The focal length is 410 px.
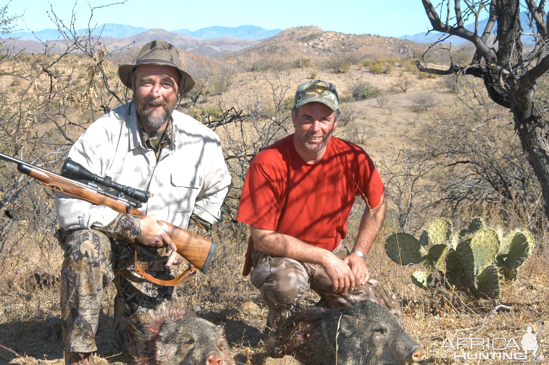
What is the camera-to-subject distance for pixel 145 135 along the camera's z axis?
3459 mm

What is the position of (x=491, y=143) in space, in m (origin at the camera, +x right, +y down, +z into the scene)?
(3.63, -0.64, 6.85)

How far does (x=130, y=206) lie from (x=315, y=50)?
188 ft

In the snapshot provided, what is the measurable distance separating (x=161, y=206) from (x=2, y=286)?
7.25 ft

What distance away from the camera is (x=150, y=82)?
341 cm

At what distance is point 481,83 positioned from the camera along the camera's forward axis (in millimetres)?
14117

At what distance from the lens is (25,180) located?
5148mm

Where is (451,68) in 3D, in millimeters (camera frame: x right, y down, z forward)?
(2061, -1331, 4777)

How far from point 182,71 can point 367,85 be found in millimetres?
23614

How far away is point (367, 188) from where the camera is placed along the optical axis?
11.3 ft

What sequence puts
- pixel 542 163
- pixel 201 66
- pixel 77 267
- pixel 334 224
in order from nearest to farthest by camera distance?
pixel 77 267 → pixel 334 224 → pixel 542 163 → pixel 201 66

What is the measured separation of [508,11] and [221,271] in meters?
4.14

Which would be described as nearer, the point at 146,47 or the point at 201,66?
the point at 146,47

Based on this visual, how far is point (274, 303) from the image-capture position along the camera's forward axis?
10.1ft

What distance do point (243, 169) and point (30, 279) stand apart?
2.80 m

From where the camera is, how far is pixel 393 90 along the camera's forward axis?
981 inches

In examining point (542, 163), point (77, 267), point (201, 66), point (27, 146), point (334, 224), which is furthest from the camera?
point (201, 66)

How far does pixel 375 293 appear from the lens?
3.21 m

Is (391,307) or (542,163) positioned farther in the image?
(542,163)

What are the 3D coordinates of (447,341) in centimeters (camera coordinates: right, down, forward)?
(130, 119, 308)

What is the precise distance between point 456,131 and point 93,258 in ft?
22.6

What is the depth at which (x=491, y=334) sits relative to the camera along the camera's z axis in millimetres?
3160

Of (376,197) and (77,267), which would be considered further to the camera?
(376,197)
